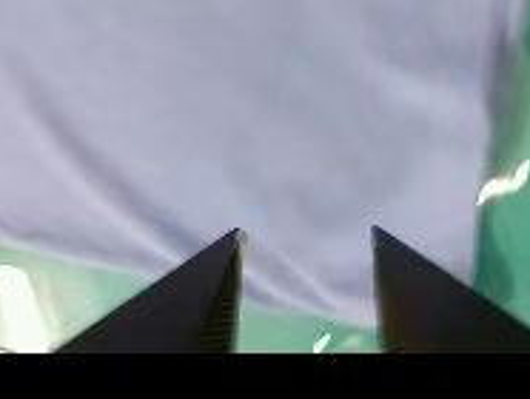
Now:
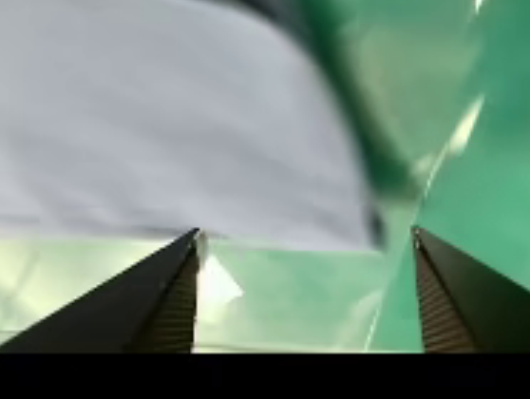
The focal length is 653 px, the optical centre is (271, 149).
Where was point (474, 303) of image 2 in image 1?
on the gripper
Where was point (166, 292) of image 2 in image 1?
on the gripper
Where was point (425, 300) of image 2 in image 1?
on the gripper
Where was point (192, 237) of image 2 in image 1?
on the gripper
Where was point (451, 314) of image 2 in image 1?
on the gripper
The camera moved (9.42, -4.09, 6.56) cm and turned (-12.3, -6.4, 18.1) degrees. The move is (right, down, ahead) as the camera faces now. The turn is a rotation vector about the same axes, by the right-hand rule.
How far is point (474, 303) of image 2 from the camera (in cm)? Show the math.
In image 1: it moves with the camera, so can't triangulate
Estimated depth ≈ 12.6 cm
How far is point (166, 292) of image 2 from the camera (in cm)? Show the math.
In image 1: it moves with the camera, so can't triangulate
Estimated depth ≈ 13.1 cm
